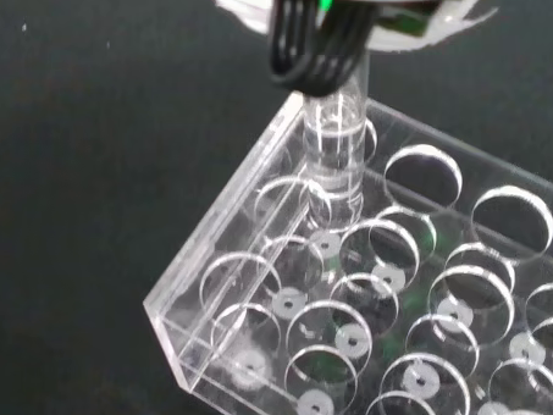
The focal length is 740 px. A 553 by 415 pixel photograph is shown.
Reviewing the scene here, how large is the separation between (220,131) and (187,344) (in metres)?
0.097

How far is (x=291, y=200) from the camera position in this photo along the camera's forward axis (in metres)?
0.220

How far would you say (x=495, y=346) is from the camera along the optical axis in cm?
24.0

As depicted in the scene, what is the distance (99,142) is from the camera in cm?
27.8

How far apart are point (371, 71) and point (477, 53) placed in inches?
1.65

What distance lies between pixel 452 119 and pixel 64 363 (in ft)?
0.535

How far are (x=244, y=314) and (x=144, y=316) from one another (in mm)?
34

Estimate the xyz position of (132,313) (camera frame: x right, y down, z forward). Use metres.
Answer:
(-0.048, 0.035, 0.248)

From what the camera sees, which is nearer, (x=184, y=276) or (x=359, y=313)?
(x=184, y=276)

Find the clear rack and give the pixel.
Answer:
[344, 338]

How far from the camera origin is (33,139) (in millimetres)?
279

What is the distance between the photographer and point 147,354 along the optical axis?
0.795 feet

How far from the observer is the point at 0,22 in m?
0.304

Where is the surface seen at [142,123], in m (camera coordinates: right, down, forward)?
(-0.051, -0.032, 0.281)

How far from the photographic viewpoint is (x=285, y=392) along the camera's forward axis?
0.236 m

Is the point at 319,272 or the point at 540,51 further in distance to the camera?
the point at 540,51

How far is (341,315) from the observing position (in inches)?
9.61

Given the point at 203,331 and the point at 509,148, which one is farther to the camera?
the point at 509,148
